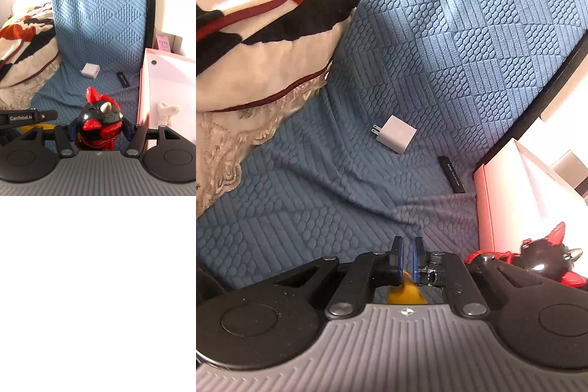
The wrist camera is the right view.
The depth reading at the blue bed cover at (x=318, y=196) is twenty-seven centimetres.
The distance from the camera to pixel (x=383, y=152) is thirty-seven centimetres.
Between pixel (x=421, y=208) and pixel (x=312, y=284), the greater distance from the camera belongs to pixel (x=421, y=208).
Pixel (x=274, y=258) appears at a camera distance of twenty centimetres.
